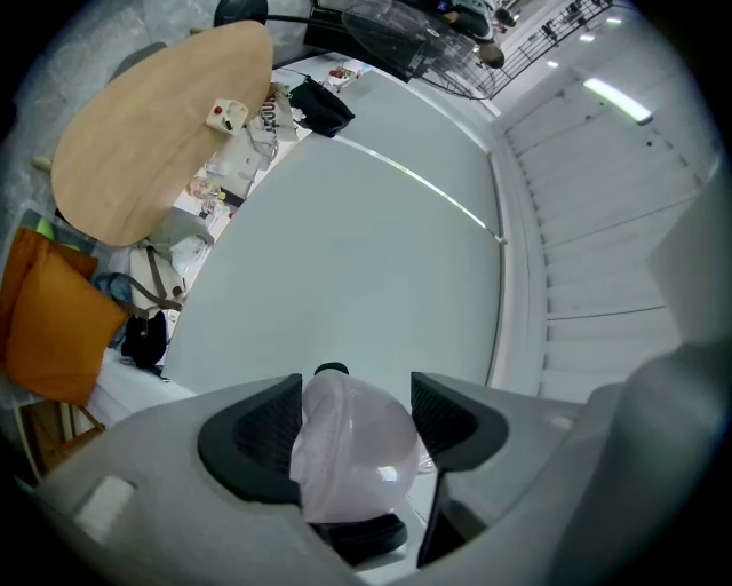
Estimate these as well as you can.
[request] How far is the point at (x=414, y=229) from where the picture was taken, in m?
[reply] 1.10
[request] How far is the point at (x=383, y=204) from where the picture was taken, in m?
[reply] 1.06
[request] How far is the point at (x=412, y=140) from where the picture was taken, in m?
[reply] 1.39
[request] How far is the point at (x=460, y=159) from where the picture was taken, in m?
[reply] 1.63
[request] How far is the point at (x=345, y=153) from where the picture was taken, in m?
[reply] 1.06
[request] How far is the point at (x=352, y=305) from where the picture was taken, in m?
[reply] 0.85
